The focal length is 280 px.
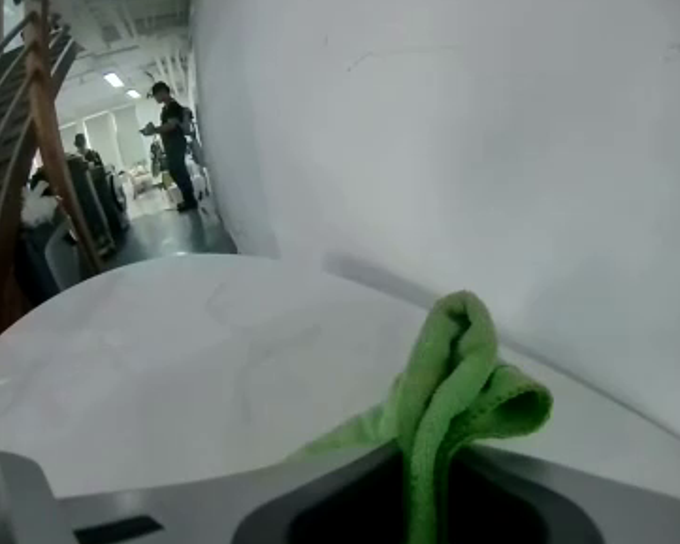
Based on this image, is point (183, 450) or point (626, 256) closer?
point (626, 256)

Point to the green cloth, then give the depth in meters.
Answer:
[449, 369], 0.093 meters

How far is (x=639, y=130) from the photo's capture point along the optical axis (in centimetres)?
6.8

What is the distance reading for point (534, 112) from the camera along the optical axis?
0.11 metres

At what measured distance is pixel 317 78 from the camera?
0.32m

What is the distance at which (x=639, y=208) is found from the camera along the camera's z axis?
75 mm

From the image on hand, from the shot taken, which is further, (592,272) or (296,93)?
(296,93)

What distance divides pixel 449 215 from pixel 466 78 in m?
0.09

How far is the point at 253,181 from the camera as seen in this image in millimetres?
852

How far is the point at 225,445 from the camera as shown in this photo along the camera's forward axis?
0.13m

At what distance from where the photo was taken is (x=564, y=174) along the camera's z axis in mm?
105

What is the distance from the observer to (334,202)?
14.37 inches

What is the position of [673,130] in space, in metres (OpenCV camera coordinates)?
(0.119, -0.062, 0.055)

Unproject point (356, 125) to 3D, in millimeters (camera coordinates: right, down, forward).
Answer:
(11, -143, 269)

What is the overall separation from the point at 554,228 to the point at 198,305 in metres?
0.27

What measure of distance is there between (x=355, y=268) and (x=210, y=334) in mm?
194

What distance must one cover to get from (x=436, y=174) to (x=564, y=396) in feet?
0.54

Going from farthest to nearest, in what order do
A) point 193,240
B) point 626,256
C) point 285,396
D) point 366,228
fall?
point 193,240
point 366,228
point 285,396
point 626,256
